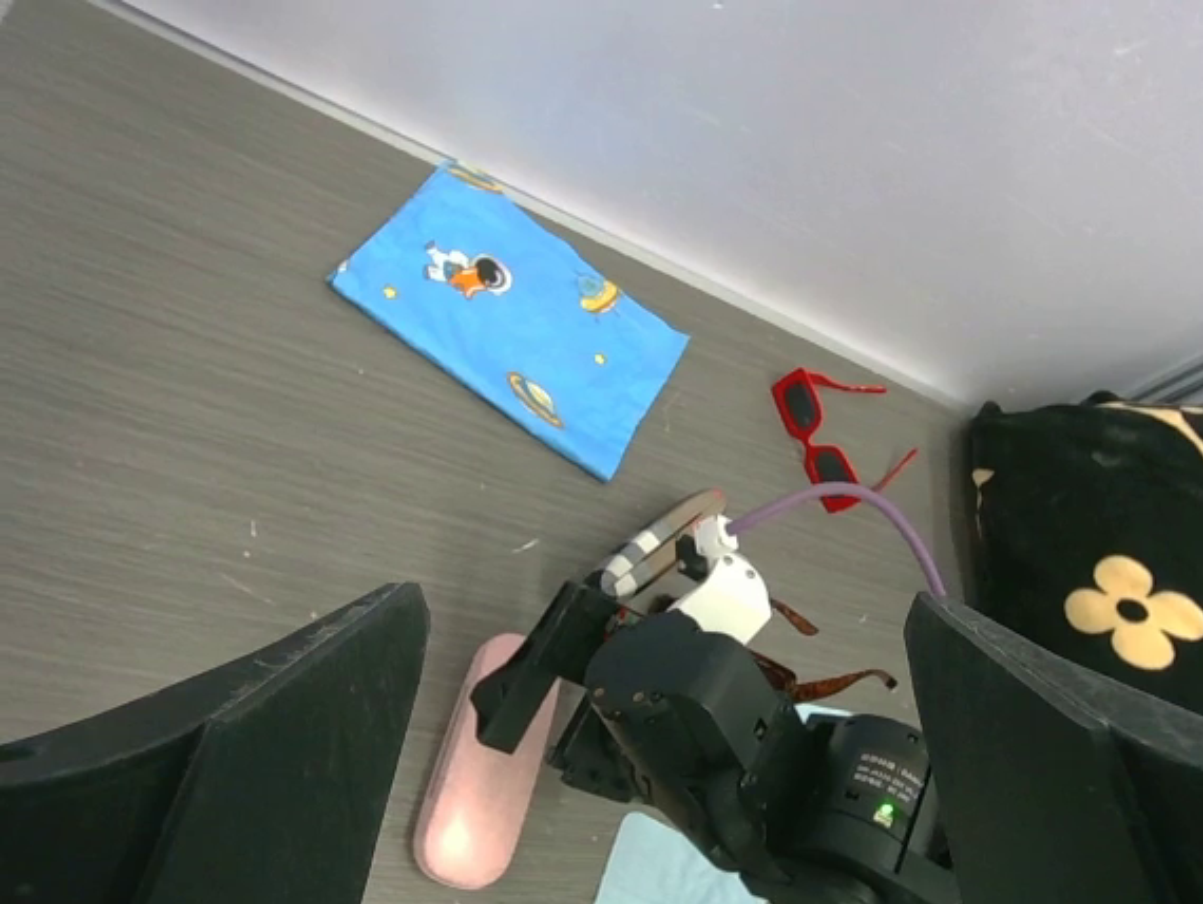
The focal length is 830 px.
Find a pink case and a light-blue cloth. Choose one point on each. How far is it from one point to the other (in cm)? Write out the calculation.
Pink case: pixel (475, 803), depth: about 49.7 cm
Light-blue cloth: pixel (461, 275), depth: about 67.9 cm
Gap across the image: about 37.4 cm
Depth gap = 67.9 - 49.7 = 18.2 cm
Total distance = sqrt(gap across the image^2 + depth gap^2) = sqrt(37.4^2 + 18.2^2) = 41.6 cm
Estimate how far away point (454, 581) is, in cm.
58.5
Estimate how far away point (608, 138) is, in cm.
72.3
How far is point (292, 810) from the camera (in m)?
0.098
